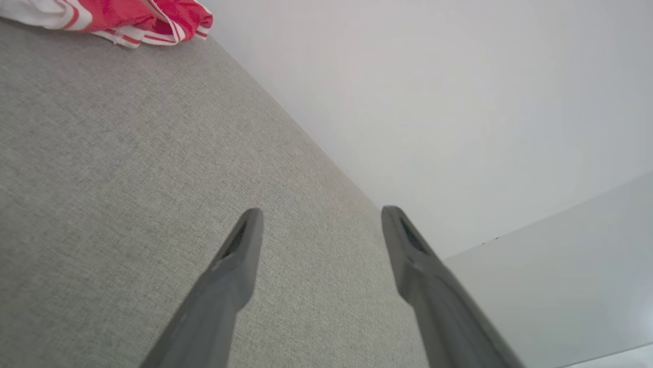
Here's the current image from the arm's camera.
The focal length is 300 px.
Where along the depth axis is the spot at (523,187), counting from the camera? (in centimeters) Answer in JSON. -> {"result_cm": 68.8}
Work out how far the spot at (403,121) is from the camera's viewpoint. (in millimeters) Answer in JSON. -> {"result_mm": 592}
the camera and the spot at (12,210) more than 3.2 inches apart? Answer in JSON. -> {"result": true}
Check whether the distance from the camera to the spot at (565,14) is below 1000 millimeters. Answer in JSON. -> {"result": true}
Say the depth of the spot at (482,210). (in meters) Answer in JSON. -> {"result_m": 0.737}
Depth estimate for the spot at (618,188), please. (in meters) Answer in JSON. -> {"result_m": 0.683}
